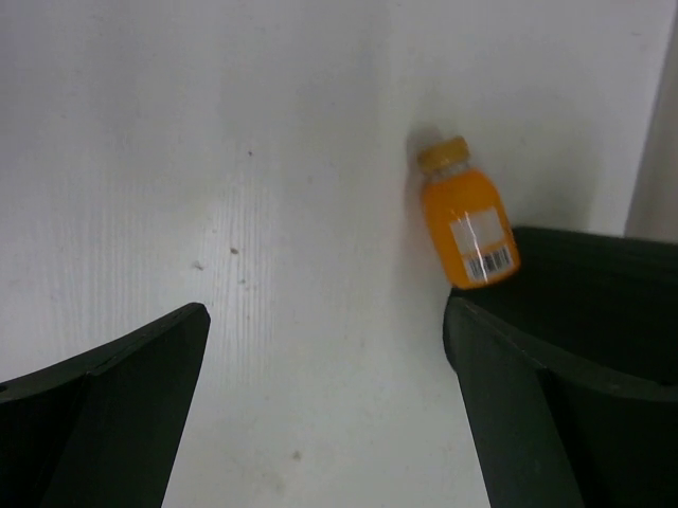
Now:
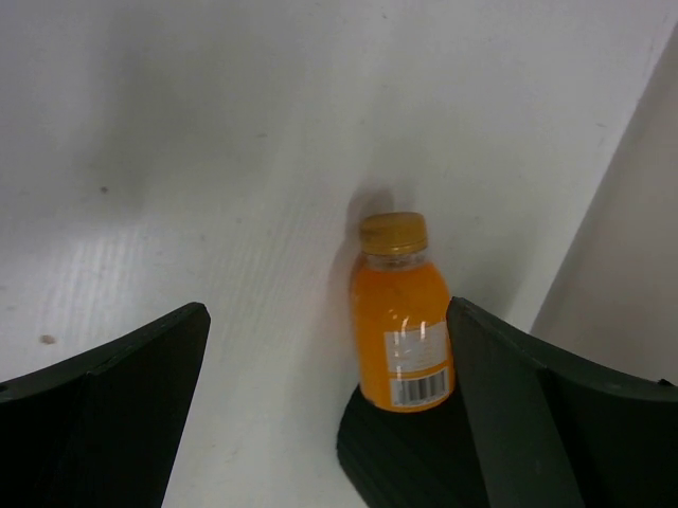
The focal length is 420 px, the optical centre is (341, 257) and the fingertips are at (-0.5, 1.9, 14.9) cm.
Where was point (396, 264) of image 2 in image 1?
[449, 174]
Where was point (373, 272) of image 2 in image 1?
[434, 185]
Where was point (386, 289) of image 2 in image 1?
[444, 194]
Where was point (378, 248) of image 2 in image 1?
[433, 166]
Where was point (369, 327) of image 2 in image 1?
[438, 227]
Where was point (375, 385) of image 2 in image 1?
[453, 269]
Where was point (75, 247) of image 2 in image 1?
[240, 190]
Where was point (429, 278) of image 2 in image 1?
[476, 178]
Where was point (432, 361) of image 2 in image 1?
[492, 239]
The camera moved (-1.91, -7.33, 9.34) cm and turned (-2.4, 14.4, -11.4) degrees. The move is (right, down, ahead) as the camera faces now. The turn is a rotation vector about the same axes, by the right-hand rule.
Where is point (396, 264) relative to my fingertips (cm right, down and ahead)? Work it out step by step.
In image 1: (449, 174)
Lens distortion: small
With the camera's turn undone = (449, 174) rotated by (2.4, -14.4, 11.4) degrees = (358, 171)
Parallax in y = 171 - 264 = -93 px
Pixels from centre = 171 - 257 = -86 px
Depth = (focal length * move down - pixels from centre * move ahead) / parallax = (420 * (-7.33) - (-86) * 9.34) / (-93) = (-3078.6 - (-803.24)) / (-93) = -2275.36 / (-93) = 24.5 cm
Right of the camera = (x - centre x) * depth / focal length = (396 - 341) * 24.5 / 420 = 3.2 cm
Down from the camera = (y - centre y) * depth / focal length = (264 - 257) * 24.5 / 420 = 0.4 cm
From the fingertips = (right, down, depth) - fingertips = (3.2, 0.4, 24.5) - (-0.5, 1.9, 14.9) = (3.7, -1.5, 9.6) cm
Between the fingers? no
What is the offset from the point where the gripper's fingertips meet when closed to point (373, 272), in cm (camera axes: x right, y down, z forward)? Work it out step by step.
In image 1: (434, 185)
Lens distortion: small
With the camera's turn undone = (434, 185) rotated by (2.4, -14.4, 11.4) degrees = (342, 178)
Parallax in y = 178 - 272 = -94 px
Pixels from centre = 178 - 257 = -79 px
Depth = (focal length * move down - pixels from centre * move ahead) / parallax = (420 * (-7.33) - (-79) * 9.34) / (-94) = (-3078.6 - (-737.86)) / (-94) = -2340.74 / (-94) = 24.9 cm
Right of the camera = (x - centre x) * depth / focal length = (373 - 341) * 24.9 / 420 = 1.9 cm
Down from the camera = (y - centre y) * depth / focal length = (272 - 257) * 24.9 / 420 = 0.9 cm
From the fingertips = (right, down, depth) - fingertips = (1.9, 0.9, 24.9) - (-0.5, 1.9, 14.9) = (2.4, -1.0, 10.0) cm
Between the fingers? no
